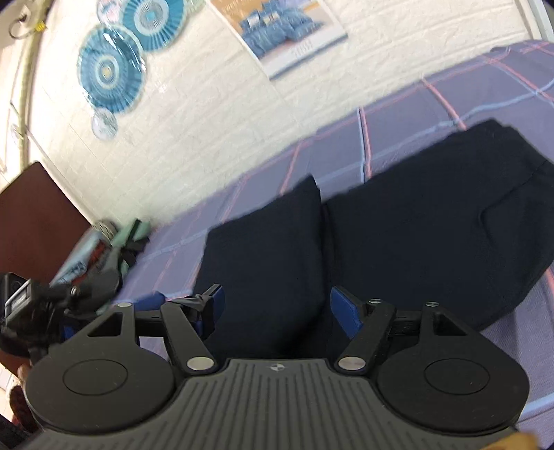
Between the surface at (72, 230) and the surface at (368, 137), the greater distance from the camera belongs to the surface at (72, 230).
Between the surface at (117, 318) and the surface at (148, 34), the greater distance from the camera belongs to the surface at (148, 34).
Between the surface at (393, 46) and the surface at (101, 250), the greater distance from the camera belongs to the surface at (101, 250).
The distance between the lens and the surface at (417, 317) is 8 cm.
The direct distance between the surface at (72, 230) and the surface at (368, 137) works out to 124 cm.
